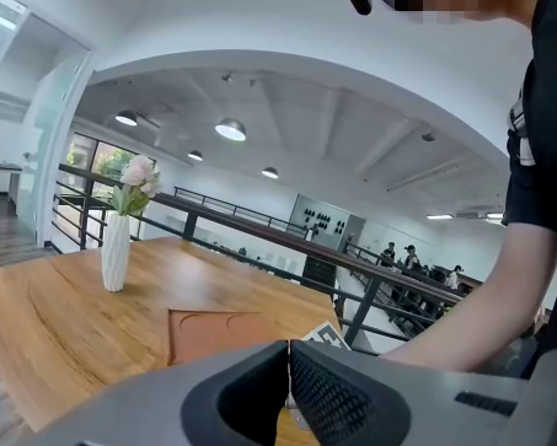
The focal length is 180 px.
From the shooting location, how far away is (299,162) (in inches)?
233.94

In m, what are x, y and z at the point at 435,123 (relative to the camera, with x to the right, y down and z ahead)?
(1.175, -0.814, 1.093)

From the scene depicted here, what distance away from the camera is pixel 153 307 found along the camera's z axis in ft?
1.385

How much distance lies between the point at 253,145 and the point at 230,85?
2.499 metres

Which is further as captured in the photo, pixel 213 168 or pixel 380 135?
pixel 213 168

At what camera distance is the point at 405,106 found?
1.119 m

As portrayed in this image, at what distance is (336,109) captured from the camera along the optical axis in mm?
3632

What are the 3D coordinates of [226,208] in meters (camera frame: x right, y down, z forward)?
(-1.826, -0.543, 6.542)

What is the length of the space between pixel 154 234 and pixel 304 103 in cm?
506.2

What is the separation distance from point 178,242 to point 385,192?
20.417 feet

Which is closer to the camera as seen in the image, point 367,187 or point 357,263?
point 357,263

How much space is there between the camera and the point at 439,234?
5406 mm

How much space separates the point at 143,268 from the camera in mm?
599

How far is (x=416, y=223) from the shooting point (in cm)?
551.5

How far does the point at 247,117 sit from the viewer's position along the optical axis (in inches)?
191.77

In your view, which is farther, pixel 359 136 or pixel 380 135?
pixel 359 136

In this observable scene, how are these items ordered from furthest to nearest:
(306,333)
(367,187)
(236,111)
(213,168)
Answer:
1. (213,168)
2. (367,187)
3. (236,111)
4. (306,333)

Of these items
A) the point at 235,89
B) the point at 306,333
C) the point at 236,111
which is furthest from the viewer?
the point at 236,111

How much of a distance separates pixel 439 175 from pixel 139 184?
217.60 inches

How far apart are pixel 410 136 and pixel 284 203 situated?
407.2 centimetres

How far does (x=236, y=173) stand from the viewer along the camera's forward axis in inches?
248.85

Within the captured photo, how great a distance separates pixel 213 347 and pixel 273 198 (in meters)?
6.074

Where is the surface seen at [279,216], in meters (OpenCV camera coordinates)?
(0.040, -0.214, 6.342)
